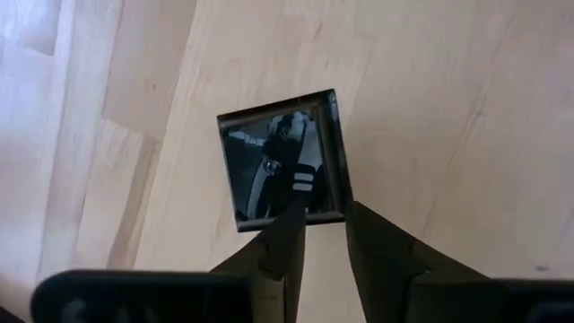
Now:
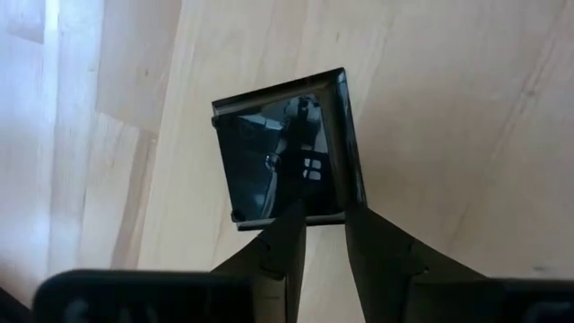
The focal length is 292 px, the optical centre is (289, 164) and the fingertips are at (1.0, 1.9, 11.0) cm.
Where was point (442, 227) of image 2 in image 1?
[416, 224]
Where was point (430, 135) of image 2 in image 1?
[403, 147]
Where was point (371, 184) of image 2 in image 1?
[358, 187]
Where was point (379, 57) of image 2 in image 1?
[361, 82]
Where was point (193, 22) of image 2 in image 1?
[199, 47]
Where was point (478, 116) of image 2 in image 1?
[439, 131]
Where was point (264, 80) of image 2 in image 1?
[263, 98]
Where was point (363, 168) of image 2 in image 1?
[350, 173]
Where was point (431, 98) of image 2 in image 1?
[403, 116]
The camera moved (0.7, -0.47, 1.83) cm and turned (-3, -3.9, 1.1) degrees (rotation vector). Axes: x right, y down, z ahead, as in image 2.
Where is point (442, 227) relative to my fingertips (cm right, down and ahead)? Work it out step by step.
Match in image 1: (416, 224)
Lens distortion: small
Corrected for the turn = (416, 224) rotated by (3, 3.9, -1.1) degrees = (440, 207)
Parallax in y = 207 - 227 = -20 px
Pixels from centre = 207 - 164 = 43 px
Depth = (focal length * move down - pixels from centre * move ahead) / parallax = (292 * (-0.47) - 43 * 1.83) / (-20) = (-137.24 - 78.69) / (-20) = -215.93 / (-20) = 10.8 cm
Right of the camera = (x - centre x) * depth / focal length = (442 - 289) * 10.8 / 292 = 5.7 cm
Down from the camera = (y - centre y) * depth / focal length = (227 - 164) * 10.8 / 292 = 2.3 cm
From the fingertips = (right, down, depth) - fingertips = (5.7, 2.3, 10.8) - (1.0, 1.9, 11.0) = (4.7, 0.4, -0.2) cm
Between the fingers? maybe
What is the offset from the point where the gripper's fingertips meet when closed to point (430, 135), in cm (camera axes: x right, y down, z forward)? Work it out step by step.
Match in image 1: (403, 147)
Lens distortion: small
Corrected for the turn = (403, 147) rotated by (3, 3.9, -1.1) degrees = (427, 128)
Parallax in y = 128 - 135 = -7 px, too small to triangulate
Depth ~ 10.6 cm
Right of the camera = (x - centre x) * depth / focal length = (430 - 289) * 10.6 / 292 = 5.1 cm
Down from the camera = (y - centre y) * depth / focal length = (135 - 164) * 10.6 / 292 = -1.1 cm
From the fingertips = (right, down, depth) - fingertips = (5.1, -1.1, 10.6) - (1.0, 1.9, 11.0) = (4.1, -3.0, -0.4) cm
Between the fingers? no
